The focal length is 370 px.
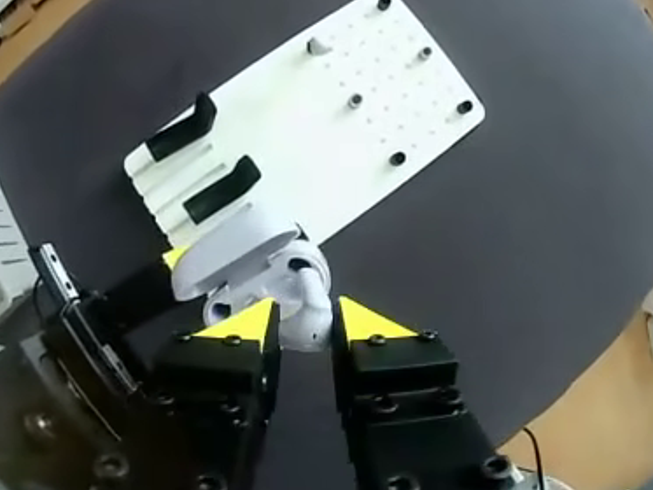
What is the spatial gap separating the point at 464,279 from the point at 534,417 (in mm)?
219

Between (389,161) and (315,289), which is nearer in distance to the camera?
(315,289)

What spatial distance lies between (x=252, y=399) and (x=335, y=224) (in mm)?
237

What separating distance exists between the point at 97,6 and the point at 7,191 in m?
0.225

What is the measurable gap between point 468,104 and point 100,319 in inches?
12.40

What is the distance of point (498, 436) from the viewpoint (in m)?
0.355

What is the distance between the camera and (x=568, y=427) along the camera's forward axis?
1.205m

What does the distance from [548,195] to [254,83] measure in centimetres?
30.2

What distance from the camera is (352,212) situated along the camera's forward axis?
30.7 centimetres

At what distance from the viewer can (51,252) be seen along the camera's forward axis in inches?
5.56

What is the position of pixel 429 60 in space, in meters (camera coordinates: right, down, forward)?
(0.095, -0.163, 0.294)

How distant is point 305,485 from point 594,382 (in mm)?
1473

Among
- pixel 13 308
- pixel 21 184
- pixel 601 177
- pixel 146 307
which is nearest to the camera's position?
pixel 146 307

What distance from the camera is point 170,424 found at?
6.8 cm

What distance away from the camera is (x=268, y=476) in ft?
1.125

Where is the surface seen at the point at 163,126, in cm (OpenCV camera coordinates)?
(-14.5, -10.0, 29.3)

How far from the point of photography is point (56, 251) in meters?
0.301

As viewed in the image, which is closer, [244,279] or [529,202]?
[244,279]

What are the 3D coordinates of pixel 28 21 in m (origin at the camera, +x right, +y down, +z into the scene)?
(-1.176, -0.790, 0.888)

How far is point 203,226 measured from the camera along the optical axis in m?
0.300

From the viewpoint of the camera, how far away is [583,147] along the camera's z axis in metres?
0.320

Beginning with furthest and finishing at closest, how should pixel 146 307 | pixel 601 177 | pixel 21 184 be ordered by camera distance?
pixel 601 177, pixel 21 184, pixel 146 307
